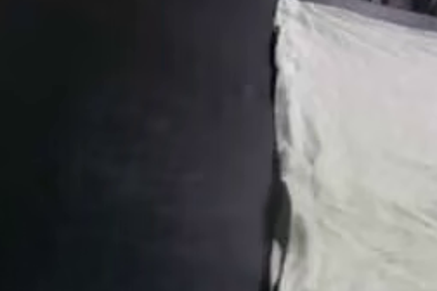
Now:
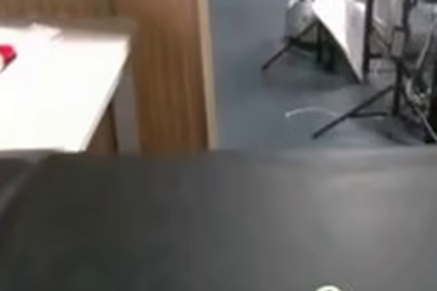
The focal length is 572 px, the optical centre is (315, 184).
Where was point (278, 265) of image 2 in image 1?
[254, 44]
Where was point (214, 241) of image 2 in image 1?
[205, 18]
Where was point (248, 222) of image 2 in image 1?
[237, 14]
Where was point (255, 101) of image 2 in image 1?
hidden
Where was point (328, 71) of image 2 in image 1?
out of view
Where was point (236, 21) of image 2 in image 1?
out of view
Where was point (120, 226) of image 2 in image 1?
out of view
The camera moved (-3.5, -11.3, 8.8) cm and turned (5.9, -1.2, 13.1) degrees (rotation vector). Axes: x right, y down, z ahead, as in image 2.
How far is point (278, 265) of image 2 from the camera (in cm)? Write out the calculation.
Match in image 1: (254, 44)
Lens distortion: small
With the camera's turn undone = (254, 44) rotated by (-5.9, 1.2, -13.1) degrees = (244, 120)
Disparity in y = 120 - 265 = -145 px
Pixels from centre = 120 - 184 = -64 px
Depth = (focal length * move down - pixels from centre * move ahead) / disparity = (572 * (-11.3) - (-64) * 8.8) / (-145) = (-6463.6 - (-563.2)) / (-145) = -5900.4 / (-145) = 40.7 cm
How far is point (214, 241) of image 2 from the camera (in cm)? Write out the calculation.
Match in image 1: (205, 18)
Lens distortion: small
With the camera's turn undone = (205, 18) rotated by (-5.9, 1.2, -13.1) degrees = (192, 107)
Disparity in y = 107 - 241 = -134 px
Pixels from centre = 107 - 184 = -77 px
Depth = (focal length * move down - pixels from centre * move ahead) / disparity = (572 * (-11.3) - (-77) * 8.8) / (-134) = (-6463.6 - (-677.6)) / (-134) = -5786 / (-134) = 43.2 cm
